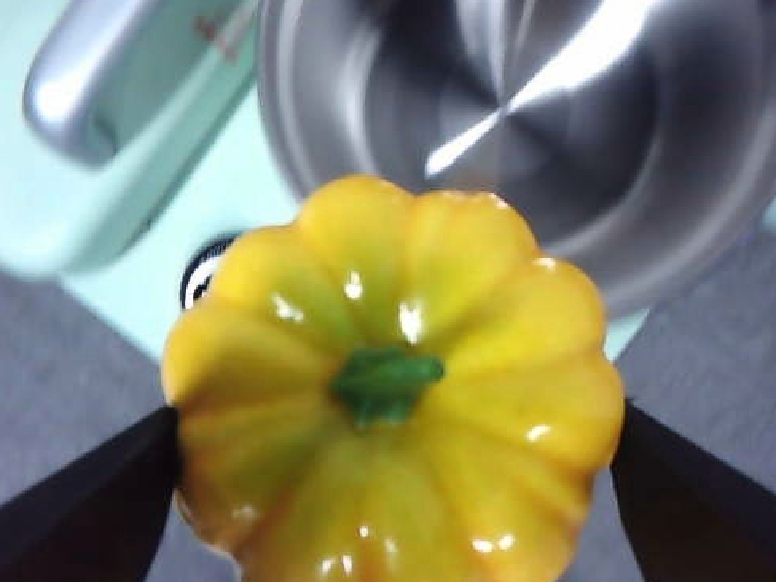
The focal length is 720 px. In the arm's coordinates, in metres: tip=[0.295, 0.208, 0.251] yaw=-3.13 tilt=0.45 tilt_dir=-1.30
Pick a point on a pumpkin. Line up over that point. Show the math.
Pumpkin: pixel (391, 396)
Where the gripper would land: (397, 428)
Error right in the picture ≈ 0.001 m
Error up in the picture ≈ 0.009 m
Picture right, in the arm's axes = (cos(yaw), sin(yaw)) = (cos(-3.13), sin(-3.13)) = (-1.000, -0.012)
Picture up, in the arm's axes = (-sin(yaw), cos(yaw)) = (0.012, -1.000)
Move = error right × picture right + error up × picture up = 0.001 × (-1.000, -0.012) + 0.009 × (0.012, -1.000) = (-0.001, -0.009) m
New position = tip + move = (0.295, 0.208) + (-0.001, -0.009) = (0.294, 0.199) m
Distance to move = √((-0.001)² + (-0.009)²) = 0.009 m
Already lined up (within 0.02 m)? 0.009 < 0.02, so yes
